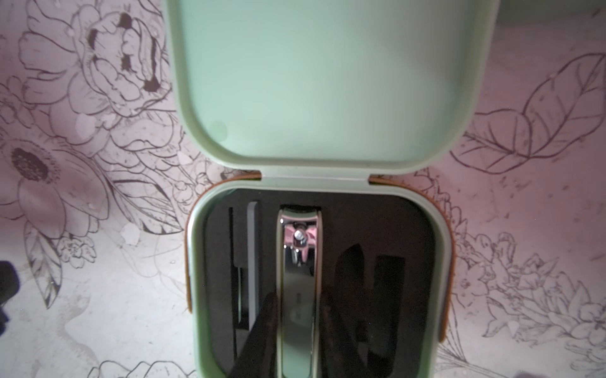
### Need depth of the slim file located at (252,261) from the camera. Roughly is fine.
4 inches

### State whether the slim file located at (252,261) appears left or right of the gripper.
left

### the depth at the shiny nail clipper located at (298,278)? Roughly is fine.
4 inches

